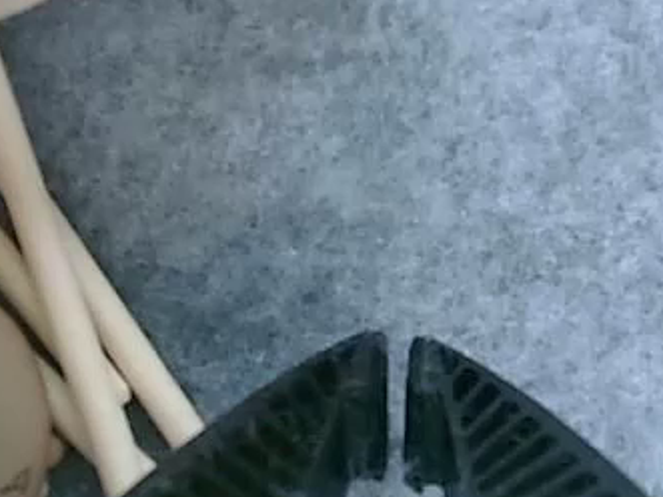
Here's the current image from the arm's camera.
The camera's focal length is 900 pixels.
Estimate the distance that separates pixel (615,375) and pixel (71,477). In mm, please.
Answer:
80 mm
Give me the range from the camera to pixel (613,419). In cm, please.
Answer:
13.2 cm
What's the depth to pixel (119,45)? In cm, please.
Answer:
14.2 cm
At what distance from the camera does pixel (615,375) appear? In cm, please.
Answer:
13.2 cm
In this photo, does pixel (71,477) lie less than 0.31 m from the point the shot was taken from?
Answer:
yes
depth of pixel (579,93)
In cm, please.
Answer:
13.6 cm
